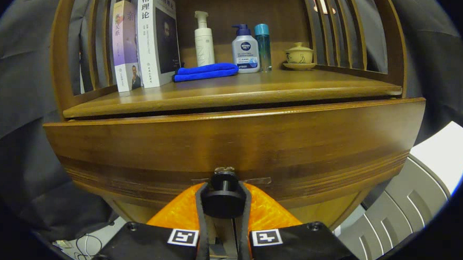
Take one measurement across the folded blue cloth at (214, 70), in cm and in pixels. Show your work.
Physical size: about 13.9 cm
Edges: (173, 75), (238, 68)
Apparent size = sqrt((238 - 173)^2 + (75 - 68)^2) = 65 px
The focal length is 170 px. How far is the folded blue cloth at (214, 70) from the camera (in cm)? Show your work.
Depth = focal length * physical size / apparent size = 170 * 13.9 / 65 = 36.4 cm
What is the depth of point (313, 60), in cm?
44.6
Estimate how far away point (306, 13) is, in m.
0.412
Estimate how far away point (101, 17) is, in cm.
26.2
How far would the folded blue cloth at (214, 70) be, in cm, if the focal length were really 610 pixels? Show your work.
Depth = focal length * physical size / apparent size = 610 * 13.9 / 65 = 130.4 cm
